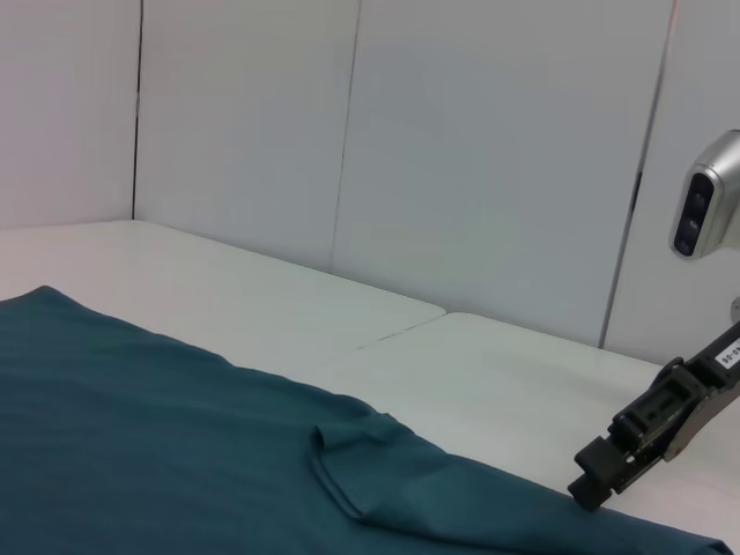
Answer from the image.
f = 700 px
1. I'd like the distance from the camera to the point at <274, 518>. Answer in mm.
Estimated at 397 mm.
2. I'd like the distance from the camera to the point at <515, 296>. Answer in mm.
Estimated at 865 mm.
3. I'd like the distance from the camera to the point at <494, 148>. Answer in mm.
Estimated at 857 mm.
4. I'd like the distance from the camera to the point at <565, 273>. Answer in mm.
Estimated at 830 mm.
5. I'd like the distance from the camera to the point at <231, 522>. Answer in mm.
Estimated at 389 mm.
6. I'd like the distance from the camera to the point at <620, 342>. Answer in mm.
Estimated at 804 mm.
